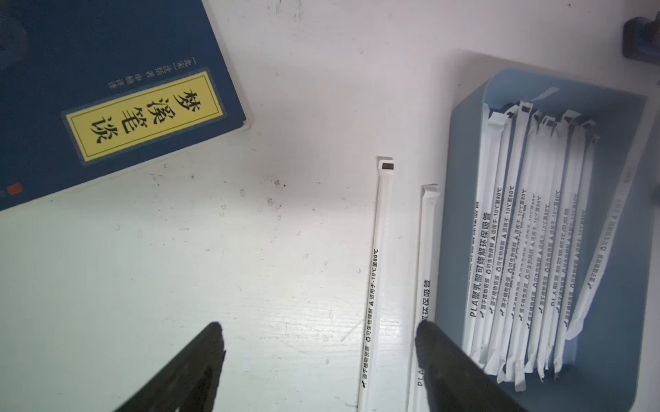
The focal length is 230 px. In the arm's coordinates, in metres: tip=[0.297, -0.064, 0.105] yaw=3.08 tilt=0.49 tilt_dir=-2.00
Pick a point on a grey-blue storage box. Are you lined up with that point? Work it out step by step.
Grey-blue storage box: pixel (596, 384)
Spot straight below the gripper: (304, 267)
Gap right in the image: about 0.285 m
Gap up in the image: about -0.118 m
Image right, in the arm's axes = (cos(yaw), sin(yaw)) = (cos(3.08), sin(3.08)) = (-0.998, 0.062)
Image up, in the arm's axes = (-sin(yaw), cos(yaw)) = (-0.062, -0.998)
Move = gap right * image right + gap up * image up = 0.285 * (-0.998, 0.062) + (-0.118) * (-0.062, -0.998) = (-0.277, 0.135) m
New position = tip + move = (0.297, -0.064) + (-0.277, 0.135) = (0.020, 0.071) m
Length of the move = sqrt((-0.277)^2 + 0.135^2) = 0.308 m
Lined up (within 0.02 m)? 0.308 >= 0.02, so no
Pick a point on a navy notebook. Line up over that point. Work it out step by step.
Navy notebook: pixel (118, 90)
Spot straight below the gripper: (304, 267)
Gap right in the image: about -0.125 m
Gap up in the image: about 0.120 m
Image right, in the arm's axes = (cos(yaw), sin(yaw)) = (cos(3.08), sin(3.08)) = (-0.998, 0.062)
Image up, in the arm's axes = (-sin(yaw), cos(yaw)) = (-0.062, -0.998)
Move = gap right * image right + gap up * image up = -0.125 * (-0.998, 0.062) + 0.120 * (-0.062, -0.998) = (0.117, -0.128) m
New position = tip + move = (0.297, -0.064) + (0.117, -0.128) = (0.414, -0.192) m
Length of the move = sqrt(0.117^2 + (-0.128)^2) = 0.173 m
Lined up already (within 0.02 m)? 0.173 >= 0.02, so no
